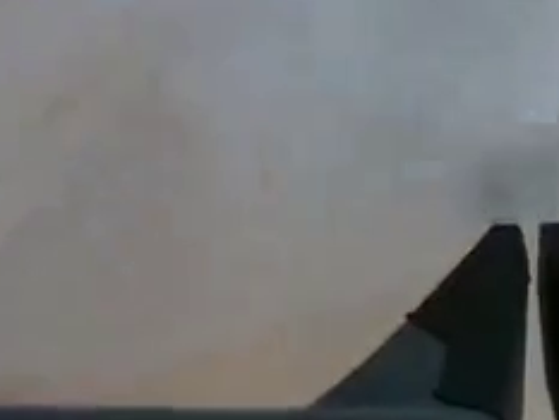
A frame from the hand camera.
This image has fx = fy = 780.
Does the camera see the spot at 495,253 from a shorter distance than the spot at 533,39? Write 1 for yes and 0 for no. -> 1
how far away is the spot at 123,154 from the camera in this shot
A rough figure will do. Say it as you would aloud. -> Twenty-seven centimetres
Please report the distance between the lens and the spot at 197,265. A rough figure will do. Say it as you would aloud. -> Twenty-four centimetres
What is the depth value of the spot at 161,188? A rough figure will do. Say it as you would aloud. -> Twenty-six centimetres
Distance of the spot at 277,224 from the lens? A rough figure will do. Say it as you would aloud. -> Twenty-four centimetres
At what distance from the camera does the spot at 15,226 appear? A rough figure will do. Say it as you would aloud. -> Twenty-five centimetres
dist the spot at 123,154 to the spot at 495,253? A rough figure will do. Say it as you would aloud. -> Nineteen centimetres
